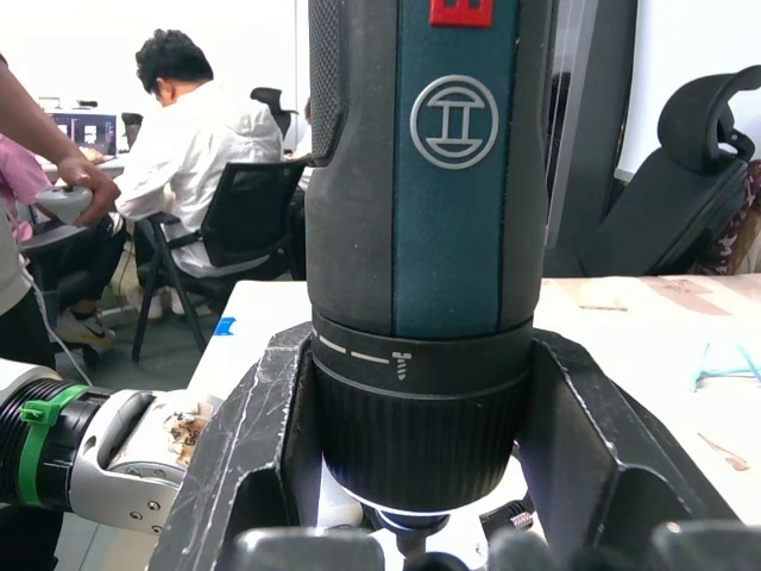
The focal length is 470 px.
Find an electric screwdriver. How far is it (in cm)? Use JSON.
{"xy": [426, 196], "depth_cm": 6.4}
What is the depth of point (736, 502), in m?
0.285
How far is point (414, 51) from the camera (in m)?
0.060
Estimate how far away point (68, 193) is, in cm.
71.2
